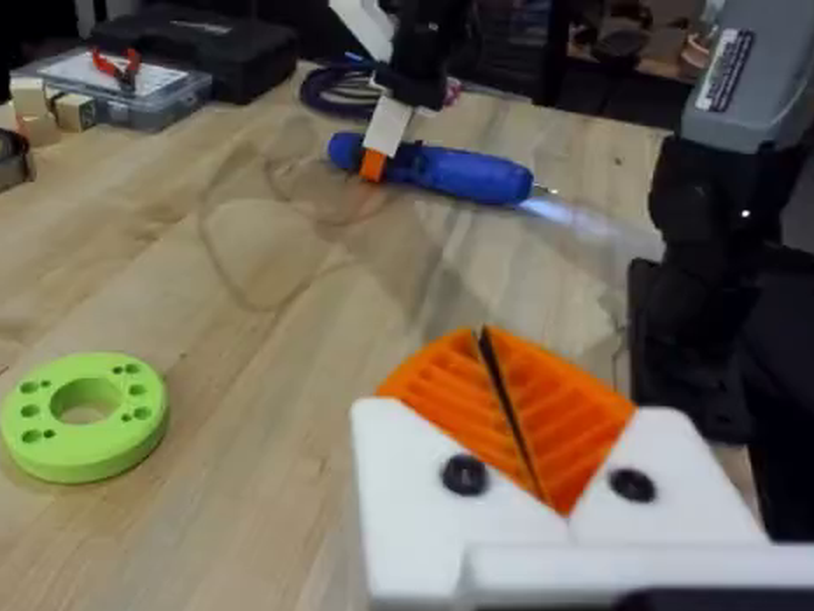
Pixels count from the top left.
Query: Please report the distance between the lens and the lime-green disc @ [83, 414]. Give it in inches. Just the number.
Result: 14.7
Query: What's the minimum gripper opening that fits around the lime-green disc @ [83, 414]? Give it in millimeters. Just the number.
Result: 87
